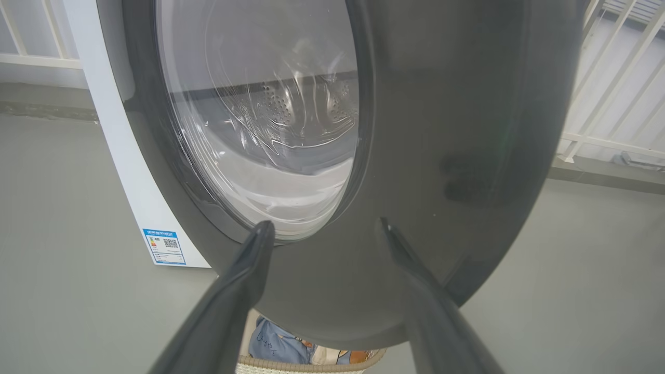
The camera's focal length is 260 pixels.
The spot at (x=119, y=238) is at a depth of 25.1 in.
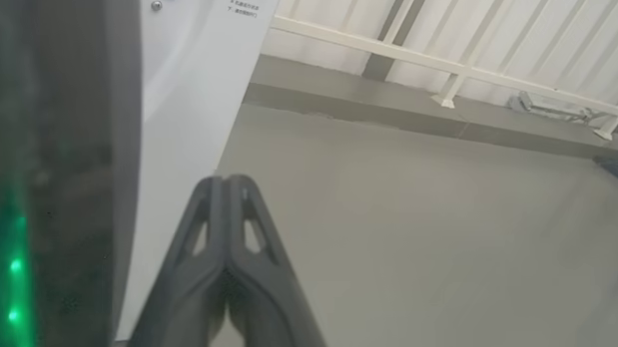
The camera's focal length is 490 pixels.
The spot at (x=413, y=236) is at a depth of 44.6 in.
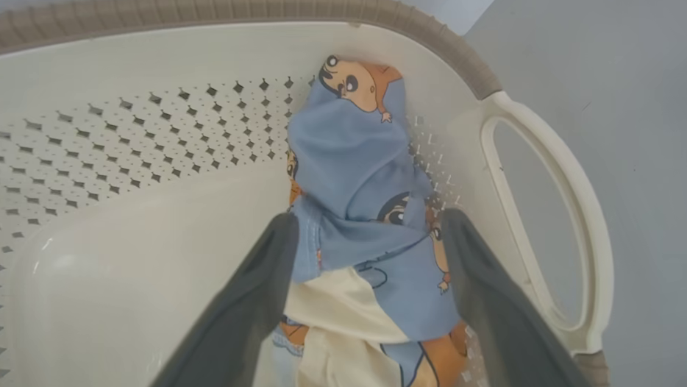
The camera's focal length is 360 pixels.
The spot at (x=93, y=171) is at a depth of 8.1 in.
